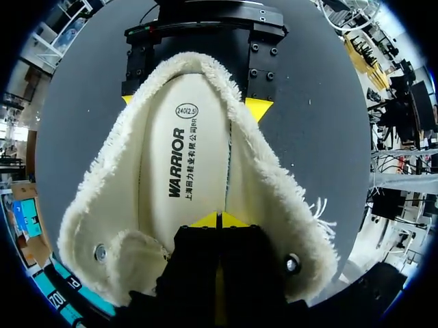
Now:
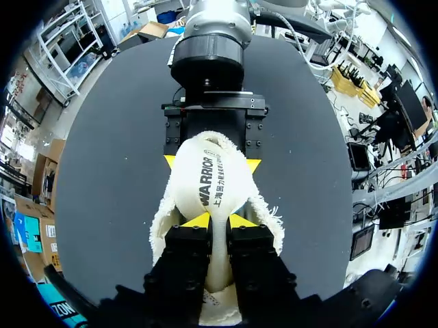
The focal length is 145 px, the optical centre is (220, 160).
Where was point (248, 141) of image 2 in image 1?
[253, 70]
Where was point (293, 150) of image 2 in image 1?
[315, 103]
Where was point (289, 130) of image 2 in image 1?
[309, 76]
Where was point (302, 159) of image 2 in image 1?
[325, 118]
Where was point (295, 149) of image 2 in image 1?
[317, 102]
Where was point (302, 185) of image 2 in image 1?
[323, 154]
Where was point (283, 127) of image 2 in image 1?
[301, 70]
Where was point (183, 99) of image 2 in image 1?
[153, 19]
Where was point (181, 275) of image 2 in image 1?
on the gripper
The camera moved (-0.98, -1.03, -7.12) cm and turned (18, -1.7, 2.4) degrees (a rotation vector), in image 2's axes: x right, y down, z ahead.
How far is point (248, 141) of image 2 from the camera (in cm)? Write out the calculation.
Match in image 1: (253, 70)
Lens distortion: too large to triangulate
Depth by eye ≈ 16.7 cm
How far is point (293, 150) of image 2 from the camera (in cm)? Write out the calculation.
Match in image 1: (315, 103)
Lens distortion: too large to triangulate
Depth by eye ≈ 20.7 cm
